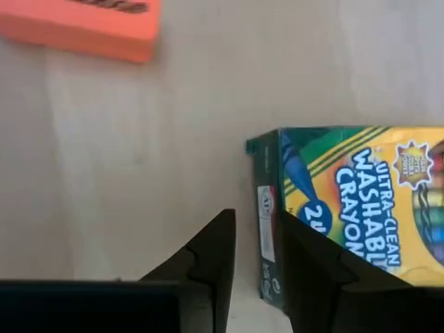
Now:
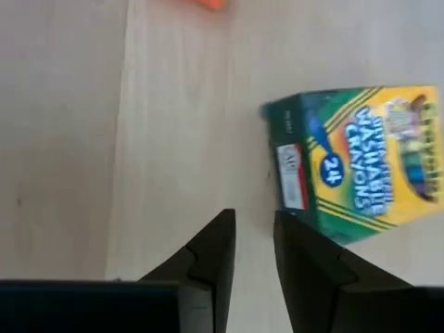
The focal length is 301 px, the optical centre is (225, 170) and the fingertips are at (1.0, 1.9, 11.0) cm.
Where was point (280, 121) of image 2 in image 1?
[261, 158]
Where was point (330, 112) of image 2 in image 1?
[317, 152]
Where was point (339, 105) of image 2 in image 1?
[330, 145]
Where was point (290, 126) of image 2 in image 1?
[267, 165]
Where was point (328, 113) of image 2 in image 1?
[314, 153]
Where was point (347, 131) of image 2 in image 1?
[338, 175]
